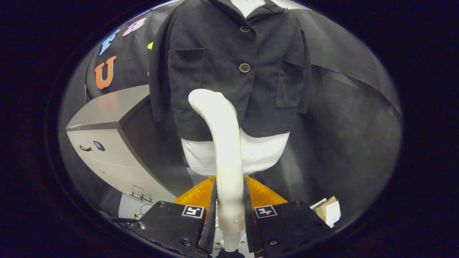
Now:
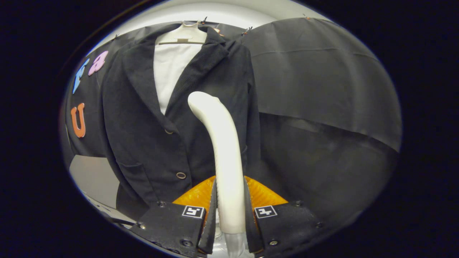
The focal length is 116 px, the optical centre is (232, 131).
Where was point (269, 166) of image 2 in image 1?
[308, 119]
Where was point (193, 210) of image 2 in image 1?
on the gripper
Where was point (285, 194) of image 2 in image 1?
[318, 154]
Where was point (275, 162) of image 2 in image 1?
[316, 114]
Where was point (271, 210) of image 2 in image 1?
on the gripper
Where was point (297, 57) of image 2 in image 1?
out of view
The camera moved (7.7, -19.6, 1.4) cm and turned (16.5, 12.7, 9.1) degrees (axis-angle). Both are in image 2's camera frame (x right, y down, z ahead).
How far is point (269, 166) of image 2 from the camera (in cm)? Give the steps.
In image 1: (308, 119)
Lens distortion: too large to triangulate
Estimated depth ≈ 60.5 cm
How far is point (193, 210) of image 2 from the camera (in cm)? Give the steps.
In image 1: it moves with the camera, so can't triangulate
Estimated depth ≈ 5.8 cm
